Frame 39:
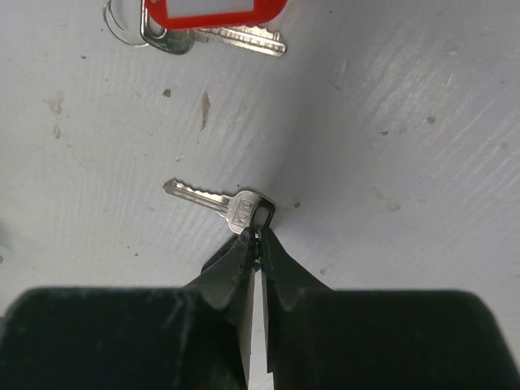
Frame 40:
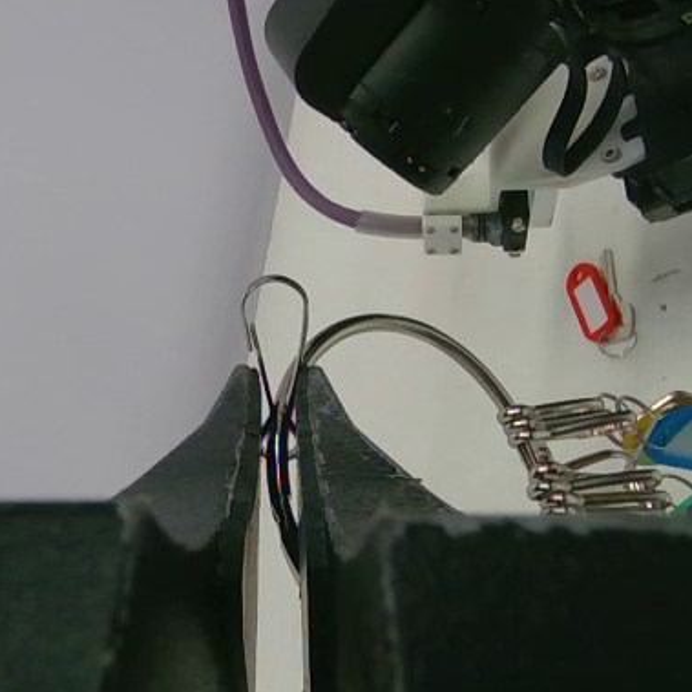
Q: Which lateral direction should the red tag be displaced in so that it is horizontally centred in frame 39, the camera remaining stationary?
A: Right.
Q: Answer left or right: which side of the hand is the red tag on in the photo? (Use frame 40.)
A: Right.
